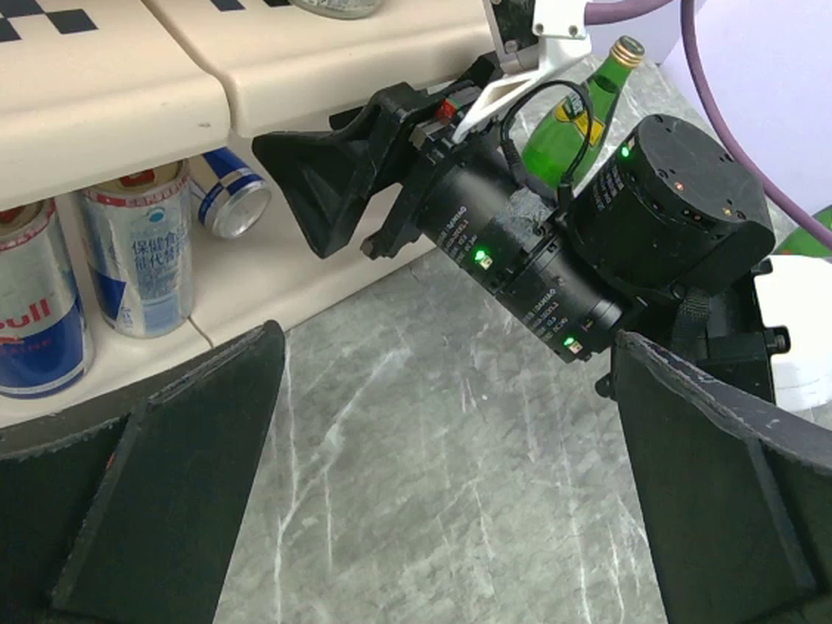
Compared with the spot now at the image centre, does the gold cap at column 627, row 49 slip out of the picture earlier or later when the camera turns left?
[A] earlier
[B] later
A

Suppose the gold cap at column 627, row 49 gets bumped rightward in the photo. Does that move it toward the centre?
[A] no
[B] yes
A

